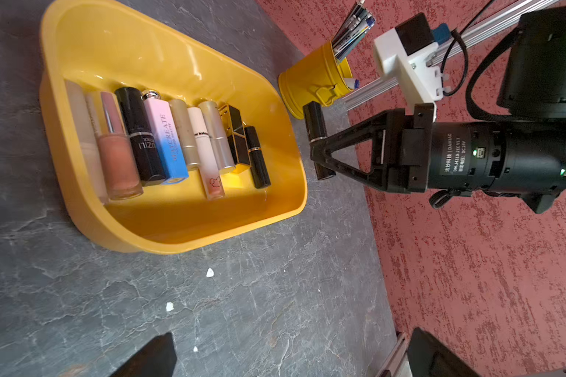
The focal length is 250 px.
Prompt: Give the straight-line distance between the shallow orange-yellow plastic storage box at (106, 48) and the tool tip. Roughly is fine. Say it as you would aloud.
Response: twenty-three centimetres

